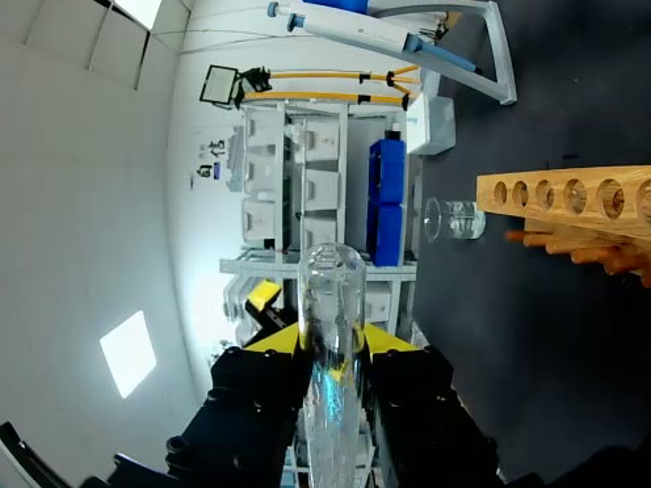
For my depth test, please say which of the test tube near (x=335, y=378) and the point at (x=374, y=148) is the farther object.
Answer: The point at (x=374, y=148) is deeper.
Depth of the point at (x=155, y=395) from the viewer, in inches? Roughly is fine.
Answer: Looks like 81 inches.
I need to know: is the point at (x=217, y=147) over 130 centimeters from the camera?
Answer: Yes.
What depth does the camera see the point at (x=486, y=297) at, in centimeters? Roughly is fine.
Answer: Roughly 36 centimeters.
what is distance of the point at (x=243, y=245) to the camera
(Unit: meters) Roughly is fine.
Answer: Depth: 2.45 meters.
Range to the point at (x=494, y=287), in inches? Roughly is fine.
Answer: I'd estimate 13 inches.
